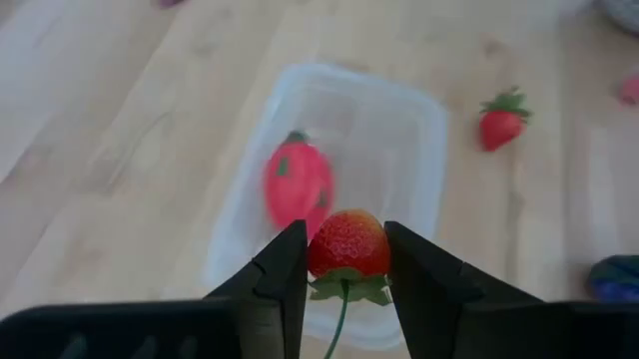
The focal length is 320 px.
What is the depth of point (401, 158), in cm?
26.8
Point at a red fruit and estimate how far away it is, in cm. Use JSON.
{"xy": [298, 175], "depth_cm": 20.3}
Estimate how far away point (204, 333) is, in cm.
3.5
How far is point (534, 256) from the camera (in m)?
0.247
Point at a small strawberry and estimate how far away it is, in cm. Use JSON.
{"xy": [504, 120], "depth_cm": 25.9}
